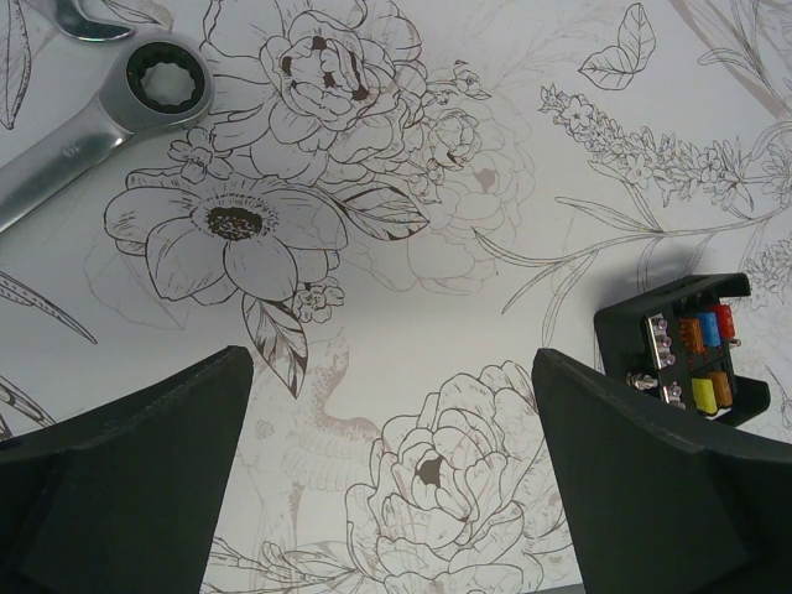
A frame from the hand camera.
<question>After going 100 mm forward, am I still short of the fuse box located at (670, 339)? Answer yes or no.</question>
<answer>No.</answer>
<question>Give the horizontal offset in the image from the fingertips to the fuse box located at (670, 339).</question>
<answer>15.7 cm to the right.</answer>
